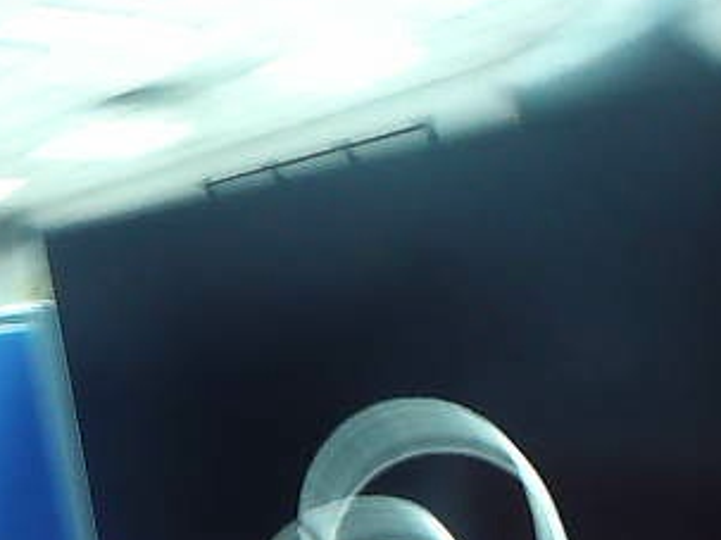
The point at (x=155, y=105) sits 588 cm from the camera.
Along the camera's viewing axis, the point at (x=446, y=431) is 58 cm out.
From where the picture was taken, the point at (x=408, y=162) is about 59 cm away.
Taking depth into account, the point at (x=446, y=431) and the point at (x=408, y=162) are 15 cm apart.
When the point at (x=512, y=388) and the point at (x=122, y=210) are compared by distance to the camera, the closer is the point at (x=512, y=388).
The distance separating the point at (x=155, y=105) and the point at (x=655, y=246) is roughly 555 cm.
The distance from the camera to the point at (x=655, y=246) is 54 cm.
